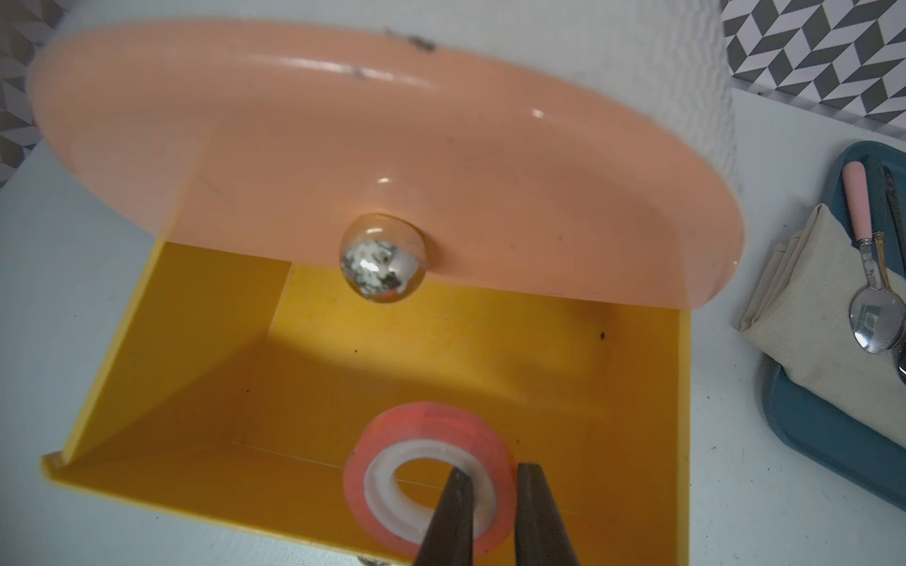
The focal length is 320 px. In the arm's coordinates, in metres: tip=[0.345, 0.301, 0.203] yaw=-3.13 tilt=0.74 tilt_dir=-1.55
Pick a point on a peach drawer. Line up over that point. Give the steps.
Peach drawer: at (440, 146)
Where the gripper would land: (485, 476)
Offset right in the image ≈ -0.009 m
Offset up in the image ≈ 0.060 m
Image right, in the arm's axes = (cos(yaw), sin(yaw)) = (cos(-3.13), sin(-3.13)) = (-1.000, -0.012)
Image up, in the arm's axes = (-sin(yaw), cos(yaw)) = (0.012, -1.000)
Move = offset right * image right + offset up * image up = -0.009 * (-1.000, -0.012) + 0.060 * (0.012, -1.000) = (0.010, -0.060) m
Target = tip + move = (0.345, 0.301) + (0.010, -0.060) = (0.355, 0.241) m
Length of the move = sqrt(0.010^2 + (-0.060)^2) = 0.061 m
Lined up before the move (within 0.02 m)? 0.061 >= 0.02, so no
